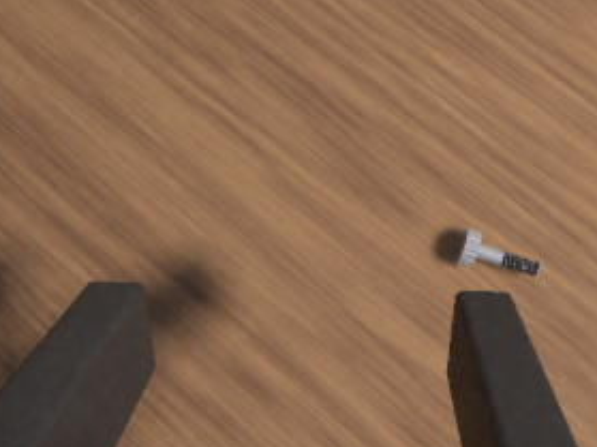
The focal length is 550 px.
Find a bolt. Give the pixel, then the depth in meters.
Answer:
(491,255), 0.203 meters

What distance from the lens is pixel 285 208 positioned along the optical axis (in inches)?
8.89

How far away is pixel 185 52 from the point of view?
23.8 cm

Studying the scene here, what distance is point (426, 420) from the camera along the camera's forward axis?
0.692 feet

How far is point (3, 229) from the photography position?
24.2 centimetres
